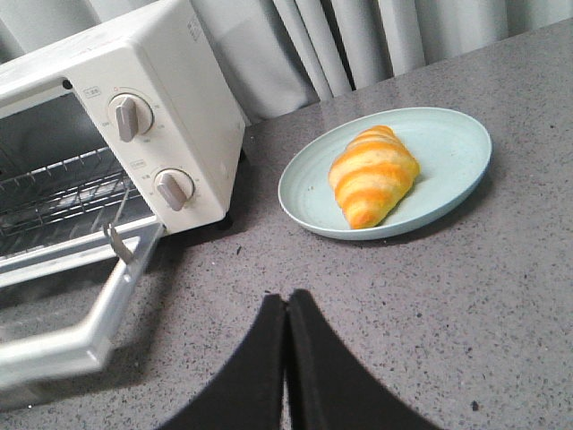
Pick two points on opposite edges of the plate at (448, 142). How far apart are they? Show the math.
Physical span: about 19.4 cm
Edges: (283, 208), (490, 139)
Span in pixels = sqrt((490 - 283)^2 + (208 - 139)^2) = 218 px
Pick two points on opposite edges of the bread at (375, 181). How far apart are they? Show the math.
Physical span: about 6.9 cm
Edges: (343, 152), (397, 202)
Span in pixels = sqrt((397 - 343)^2 + (202 - 152)^2) = 74 px
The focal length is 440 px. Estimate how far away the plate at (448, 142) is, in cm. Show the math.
Depth = focal length * physical span / span in pixels = 440 * 19.4 / 218 = 39.2 cm
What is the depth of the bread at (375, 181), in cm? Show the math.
Depth = focal length * physical span / span in pixels = 440 * 6.9 / 74 = 41.0 cm
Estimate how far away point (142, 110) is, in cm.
36.1
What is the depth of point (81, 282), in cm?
47.9
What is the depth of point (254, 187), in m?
0.515
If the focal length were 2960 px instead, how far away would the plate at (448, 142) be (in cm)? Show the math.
Depth = focal length * physical span / span in pixels = 2960 * 19.4 / 218 = 263.4 cm
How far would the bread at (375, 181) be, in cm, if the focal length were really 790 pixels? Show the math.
Depth = focal length * physical span / span in pixels = 790 * 6.9 / 74 = 73.7 cm
